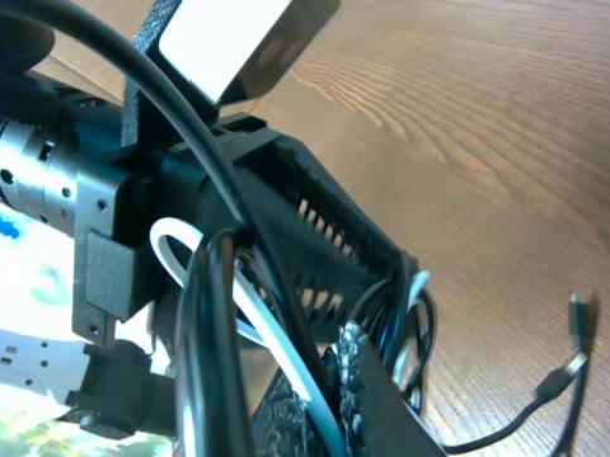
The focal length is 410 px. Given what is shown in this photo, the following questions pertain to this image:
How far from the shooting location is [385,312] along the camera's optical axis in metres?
0.139

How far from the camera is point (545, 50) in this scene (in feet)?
1.262

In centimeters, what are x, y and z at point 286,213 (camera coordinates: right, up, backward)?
(-0.6, 0.5, -13.7)

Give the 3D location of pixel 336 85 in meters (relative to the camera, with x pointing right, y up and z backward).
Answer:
(0.052, 0.235, -0.674)

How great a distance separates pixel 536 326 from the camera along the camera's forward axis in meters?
0.280

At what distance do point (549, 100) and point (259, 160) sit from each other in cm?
32.6

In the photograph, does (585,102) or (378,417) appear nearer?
(378,417)

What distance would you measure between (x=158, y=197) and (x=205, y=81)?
0.036m

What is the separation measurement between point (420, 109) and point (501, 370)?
0.314 metres

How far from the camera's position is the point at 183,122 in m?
0.092

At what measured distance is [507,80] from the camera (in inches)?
15.90

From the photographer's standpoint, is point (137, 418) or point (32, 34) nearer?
point (32, 34)

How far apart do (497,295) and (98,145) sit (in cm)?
28.8

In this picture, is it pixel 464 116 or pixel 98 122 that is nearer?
pixel 98 122

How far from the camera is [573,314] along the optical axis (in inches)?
10.46

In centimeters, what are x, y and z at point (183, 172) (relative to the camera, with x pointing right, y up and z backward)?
(-3.5, 1.7, -12.2)

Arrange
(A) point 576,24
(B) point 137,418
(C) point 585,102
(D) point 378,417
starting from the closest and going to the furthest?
(D) point 378,417
(C) point 585,102
(A) point 576,24
(B) point 137,418

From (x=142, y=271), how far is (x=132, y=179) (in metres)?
0.029

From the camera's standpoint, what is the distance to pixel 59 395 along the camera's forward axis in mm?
391

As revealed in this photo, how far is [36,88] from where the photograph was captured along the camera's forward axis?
0.141 metres

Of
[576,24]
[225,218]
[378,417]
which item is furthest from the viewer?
[576,24]

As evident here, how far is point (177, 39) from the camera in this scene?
0.373 ft

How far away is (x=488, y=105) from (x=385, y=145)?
12.9cm
